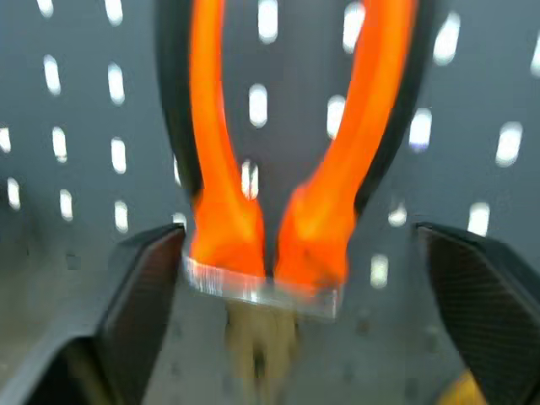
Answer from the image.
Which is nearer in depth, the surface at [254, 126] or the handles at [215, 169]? the handles at [215, 169]
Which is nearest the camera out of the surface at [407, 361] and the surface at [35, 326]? That's the surface at [407, 361].
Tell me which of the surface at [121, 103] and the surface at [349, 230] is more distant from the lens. That's the surface at [121, 103].
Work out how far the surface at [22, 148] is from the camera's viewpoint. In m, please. 0.117 m or so.
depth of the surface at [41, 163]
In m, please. 0.117 m, roughly.
